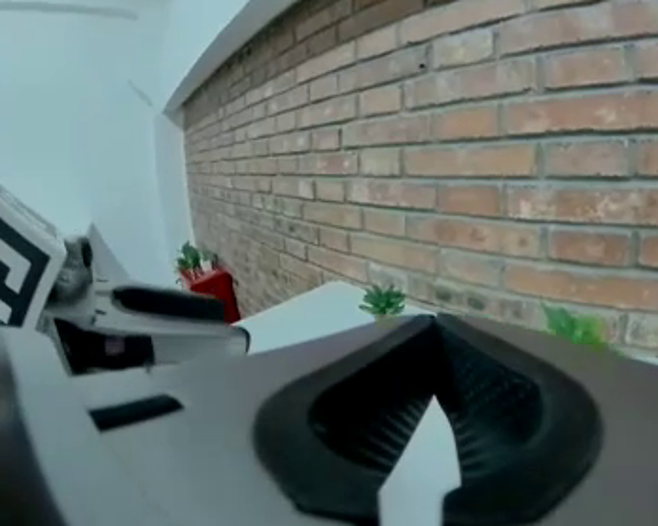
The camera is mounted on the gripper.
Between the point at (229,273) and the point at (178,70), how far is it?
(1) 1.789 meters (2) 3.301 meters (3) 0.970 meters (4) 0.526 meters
3
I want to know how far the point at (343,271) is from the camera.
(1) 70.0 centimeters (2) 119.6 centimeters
1
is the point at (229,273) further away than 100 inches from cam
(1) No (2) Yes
1
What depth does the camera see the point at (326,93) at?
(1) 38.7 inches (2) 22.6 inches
2
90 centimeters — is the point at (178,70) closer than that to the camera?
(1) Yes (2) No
2
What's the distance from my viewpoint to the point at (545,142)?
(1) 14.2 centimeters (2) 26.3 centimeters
2
